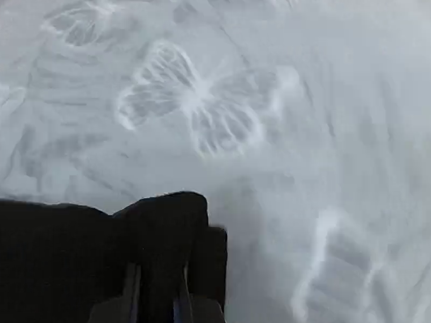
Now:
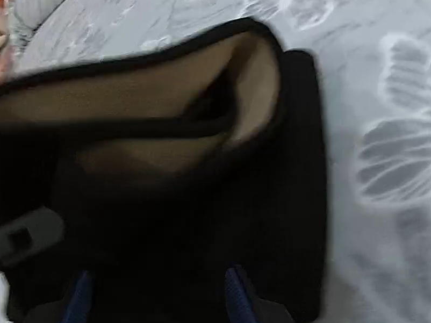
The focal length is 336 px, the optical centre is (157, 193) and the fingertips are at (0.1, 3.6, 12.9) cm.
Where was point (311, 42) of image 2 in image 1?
[218, 186]
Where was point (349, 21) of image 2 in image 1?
[279, 169]
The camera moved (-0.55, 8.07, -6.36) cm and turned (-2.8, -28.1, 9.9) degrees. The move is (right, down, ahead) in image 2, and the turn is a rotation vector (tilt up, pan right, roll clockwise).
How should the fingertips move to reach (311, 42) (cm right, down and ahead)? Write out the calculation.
Match in image 1: (218, 186)
Lens distortion: too large to triangulate
Estimated depth ≈ 19.6 cm
Right of the camera ≈ 10.6 cm
Down from the camera ≈ -10.4 cm
From the fingertips = (right, down, depth) - fingertips = (10.6, -10.4, 19.6) - (0.1, 3.6, 12.9) = (10.5, -14.0, 6.7) cm
Is that point where the fingertips would close? no
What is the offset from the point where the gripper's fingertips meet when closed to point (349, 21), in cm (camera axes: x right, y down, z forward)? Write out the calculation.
Match in image 1: (279, 169)
Lens distortion: too large to triangulate
Estimated depth ≈ 17.6 cm
Right of the camera ≈ 12.9 cm
Down from the camera ≈ -11.5 cm
From the fingertips = (right, down, depth) - fingertips = (12.9, -11.5, 17.6) - (0.1, 3.6, 12.9) = (12.8, -15.1, 4.7) cm
Is that point where the fingertips would close? no
